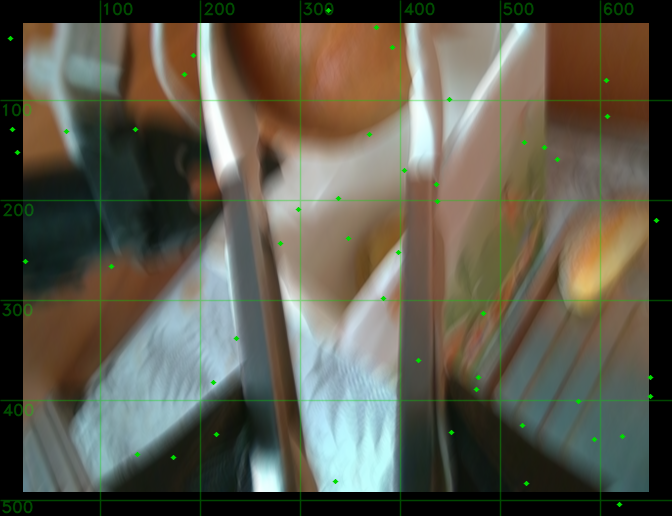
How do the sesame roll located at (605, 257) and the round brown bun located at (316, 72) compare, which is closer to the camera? the round brown bun
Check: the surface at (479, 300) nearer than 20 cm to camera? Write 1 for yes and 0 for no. 0
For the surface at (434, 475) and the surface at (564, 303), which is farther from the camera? the surface at (564, 303)
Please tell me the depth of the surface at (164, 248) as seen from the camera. 20.3 cm
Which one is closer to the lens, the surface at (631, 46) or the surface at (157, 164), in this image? the surface at (157, 164)
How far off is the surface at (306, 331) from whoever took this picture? 48.1 cm
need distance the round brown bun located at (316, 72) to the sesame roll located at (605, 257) 31.9 cm
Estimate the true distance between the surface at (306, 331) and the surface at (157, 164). 32.3 cm
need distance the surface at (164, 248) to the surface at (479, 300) 22.6 cm
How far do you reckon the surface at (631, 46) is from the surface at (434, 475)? 47.7 cm
